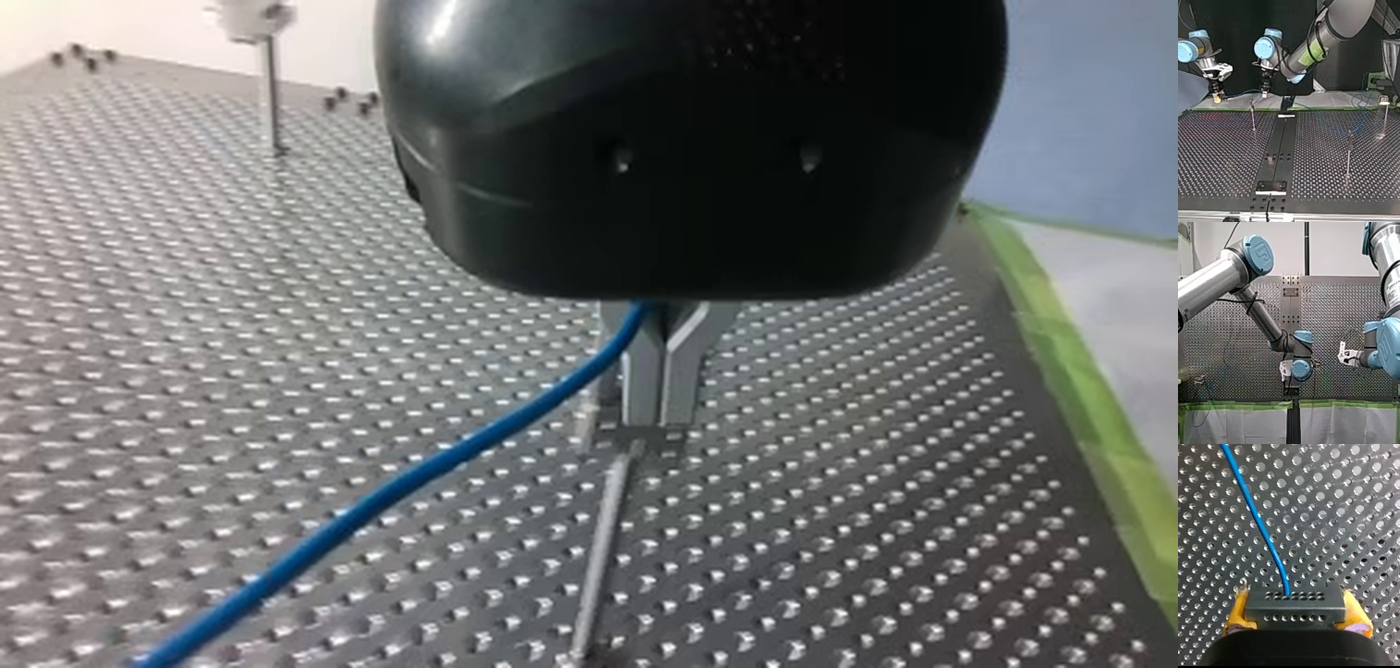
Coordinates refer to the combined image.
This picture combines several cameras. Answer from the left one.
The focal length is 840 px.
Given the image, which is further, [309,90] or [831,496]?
[309,90]

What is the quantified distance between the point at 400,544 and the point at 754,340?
0.26 m

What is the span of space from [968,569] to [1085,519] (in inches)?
3.41

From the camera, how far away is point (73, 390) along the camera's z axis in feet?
1.29

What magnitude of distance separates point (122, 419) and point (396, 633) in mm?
174

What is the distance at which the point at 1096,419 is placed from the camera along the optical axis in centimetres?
49.6

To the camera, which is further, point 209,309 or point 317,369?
point 209,309

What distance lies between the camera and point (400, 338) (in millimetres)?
465

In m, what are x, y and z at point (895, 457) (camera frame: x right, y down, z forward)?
(0.155, 0.051, 0.441)

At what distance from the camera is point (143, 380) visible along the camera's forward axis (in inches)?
15.95

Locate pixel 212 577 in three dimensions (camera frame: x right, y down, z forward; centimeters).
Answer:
(-14.5, 8.1, 31.8)

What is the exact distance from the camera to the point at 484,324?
1.597 feet

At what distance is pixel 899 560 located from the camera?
1.237ft

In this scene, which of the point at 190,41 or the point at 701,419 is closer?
the point at 701,419

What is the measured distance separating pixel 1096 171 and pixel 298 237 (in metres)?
0.71

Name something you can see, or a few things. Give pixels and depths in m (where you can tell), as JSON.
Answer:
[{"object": "thin post", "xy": [605, 557], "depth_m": 0.276}, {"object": "cable", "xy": [418, 474]}]

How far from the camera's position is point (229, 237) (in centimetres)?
52.9

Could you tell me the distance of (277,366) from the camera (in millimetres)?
429
